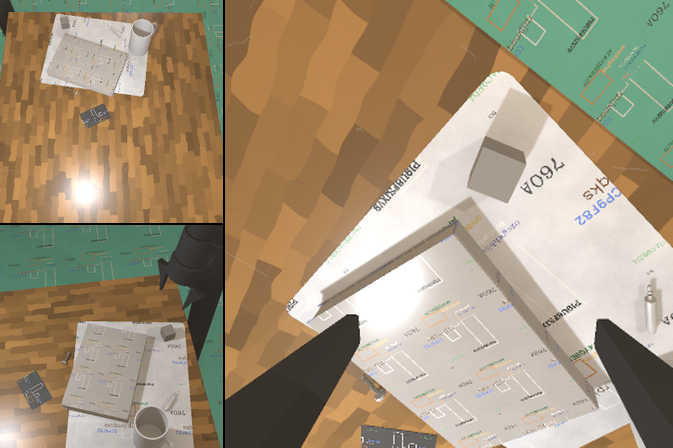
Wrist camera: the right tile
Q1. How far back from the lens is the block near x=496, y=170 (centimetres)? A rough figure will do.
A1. around 20 cm

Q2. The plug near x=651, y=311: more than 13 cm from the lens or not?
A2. yes

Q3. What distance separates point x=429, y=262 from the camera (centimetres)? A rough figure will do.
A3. around 25 cm

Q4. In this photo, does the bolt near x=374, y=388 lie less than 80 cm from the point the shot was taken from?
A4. yes

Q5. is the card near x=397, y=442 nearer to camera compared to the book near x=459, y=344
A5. no

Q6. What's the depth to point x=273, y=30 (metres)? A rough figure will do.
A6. around 0.21 m

